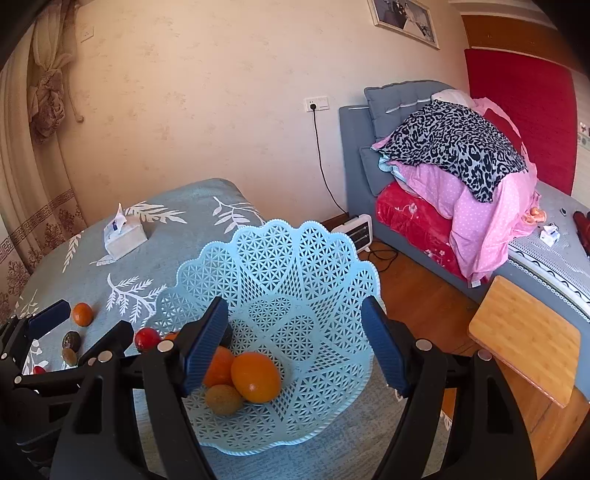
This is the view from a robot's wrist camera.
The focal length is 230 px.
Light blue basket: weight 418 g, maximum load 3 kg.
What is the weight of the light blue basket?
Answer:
418 g
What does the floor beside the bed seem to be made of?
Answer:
Wood or wood-look laminate
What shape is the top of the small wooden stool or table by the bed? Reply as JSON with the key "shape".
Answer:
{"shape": "rectangle with rounded corners"}
Could you estimate how far the tissue pack at [122, 236] is from the camera? Report lengths in millimetres. No need to be exact. Format: JSON
Answer:
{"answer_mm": 369}
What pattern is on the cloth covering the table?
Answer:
It has pale leafy sprigs on a grey-green background.
am i right that the light blue lattice basket at [295, 255] is further from camera than the red tomato at [146, 339]
Format: JSON
Answer:
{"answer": true}
